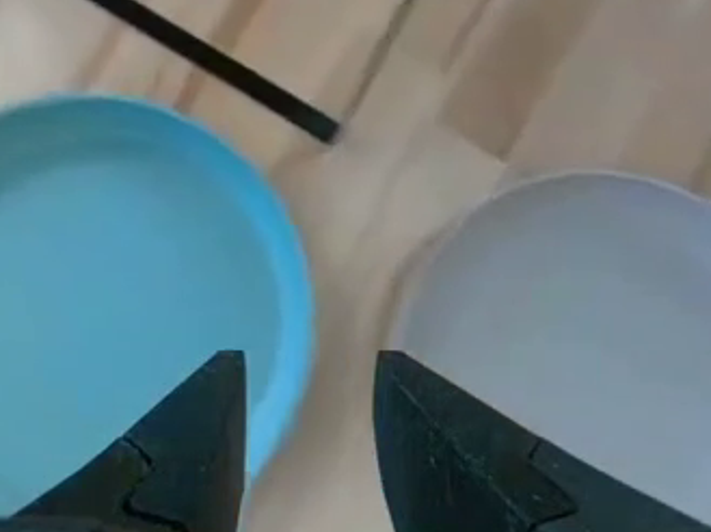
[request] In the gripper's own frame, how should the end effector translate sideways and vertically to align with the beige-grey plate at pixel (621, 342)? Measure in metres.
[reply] 0.153 metres right, 0.085 metres down
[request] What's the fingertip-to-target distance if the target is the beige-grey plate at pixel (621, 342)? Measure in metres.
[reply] 0.254 metres
